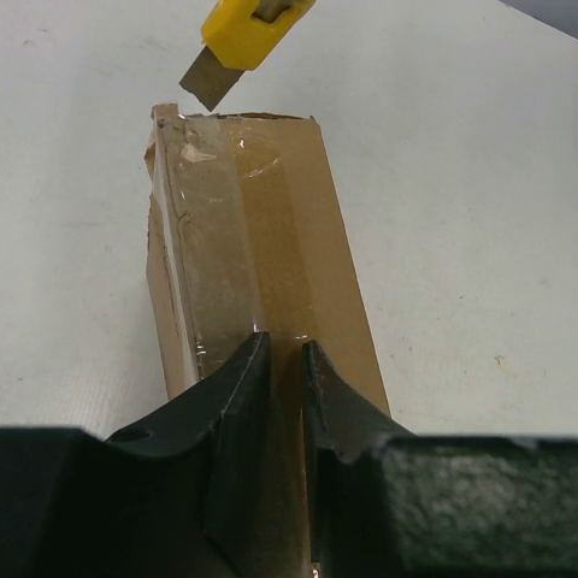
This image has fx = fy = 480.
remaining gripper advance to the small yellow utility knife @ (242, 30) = 5.8 cm.
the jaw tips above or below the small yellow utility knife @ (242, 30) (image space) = Below.
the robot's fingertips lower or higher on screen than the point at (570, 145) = Lower.
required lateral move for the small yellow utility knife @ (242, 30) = Left.
